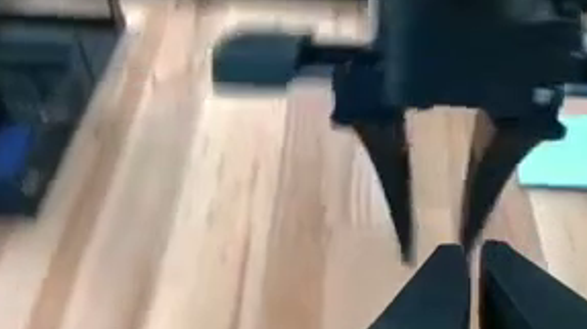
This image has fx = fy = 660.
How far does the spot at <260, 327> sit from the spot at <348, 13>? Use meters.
0.303 meters
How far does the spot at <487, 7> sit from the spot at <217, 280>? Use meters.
0.219 meters
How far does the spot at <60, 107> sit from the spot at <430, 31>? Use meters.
0.296 meters
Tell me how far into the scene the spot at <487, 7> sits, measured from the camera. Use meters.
0.238 meters
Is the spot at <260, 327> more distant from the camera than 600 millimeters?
no
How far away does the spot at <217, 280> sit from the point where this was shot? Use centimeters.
38.0 centimeters
